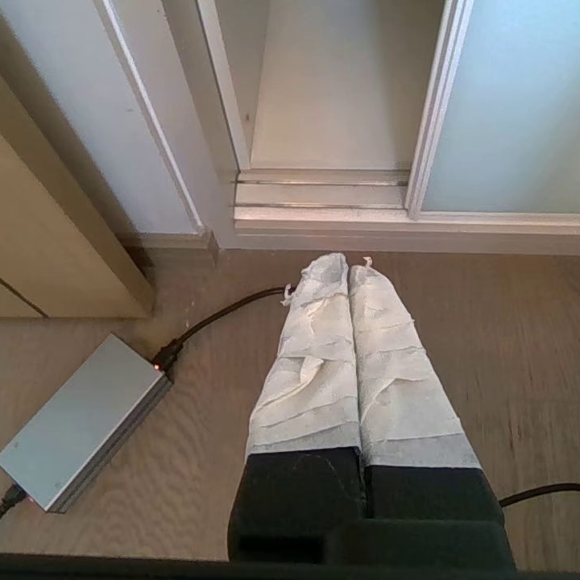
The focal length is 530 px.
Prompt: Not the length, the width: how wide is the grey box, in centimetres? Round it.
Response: 11 centimeters

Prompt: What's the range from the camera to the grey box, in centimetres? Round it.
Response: 65 centimeters

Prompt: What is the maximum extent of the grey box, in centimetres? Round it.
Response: 21 centimeters

